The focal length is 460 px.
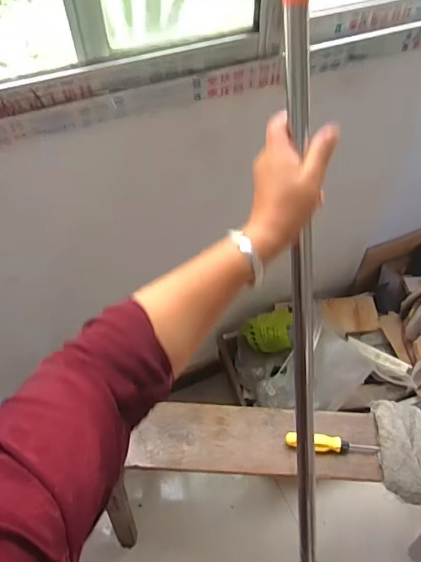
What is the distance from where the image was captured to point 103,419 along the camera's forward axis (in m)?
0.303

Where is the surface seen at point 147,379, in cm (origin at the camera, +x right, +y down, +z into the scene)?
(-4.7, 7.5, 35.0)

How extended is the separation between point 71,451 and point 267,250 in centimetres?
22.8

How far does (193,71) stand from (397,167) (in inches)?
23.48

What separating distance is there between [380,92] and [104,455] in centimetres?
87.8

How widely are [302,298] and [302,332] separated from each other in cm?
3.6

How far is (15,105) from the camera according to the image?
676 millimetres

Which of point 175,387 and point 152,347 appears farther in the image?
point 175,387

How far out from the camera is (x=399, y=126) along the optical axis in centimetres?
99.8

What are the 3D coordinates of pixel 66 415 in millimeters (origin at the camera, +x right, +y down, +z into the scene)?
(-88, 83, 286)

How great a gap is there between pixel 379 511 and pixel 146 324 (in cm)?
113.0

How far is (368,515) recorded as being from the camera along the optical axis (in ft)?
3.901

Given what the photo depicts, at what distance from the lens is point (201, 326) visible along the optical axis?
38.9cm

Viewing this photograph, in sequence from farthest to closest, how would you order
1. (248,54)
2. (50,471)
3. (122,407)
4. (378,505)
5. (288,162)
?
(378,505) > (248,54) > (288,162) > (122,407) > (50,471)

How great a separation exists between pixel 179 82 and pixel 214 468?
67.6 centimetres

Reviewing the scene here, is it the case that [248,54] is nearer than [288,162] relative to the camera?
No

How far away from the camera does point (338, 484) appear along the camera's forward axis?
4.018 feet

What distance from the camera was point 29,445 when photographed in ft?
0.862

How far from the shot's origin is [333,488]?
48.22 inches

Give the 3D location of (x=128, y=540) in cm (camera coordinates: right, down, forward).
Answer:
(-21.8, 69.6, 121.7)

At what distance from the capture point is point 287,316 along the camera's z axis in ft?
3.850

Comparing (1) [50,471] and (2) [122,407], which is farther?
(2) [122,407]

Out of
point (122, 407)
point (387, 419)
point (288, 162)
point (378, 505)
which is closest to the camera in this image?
point (122, 407)
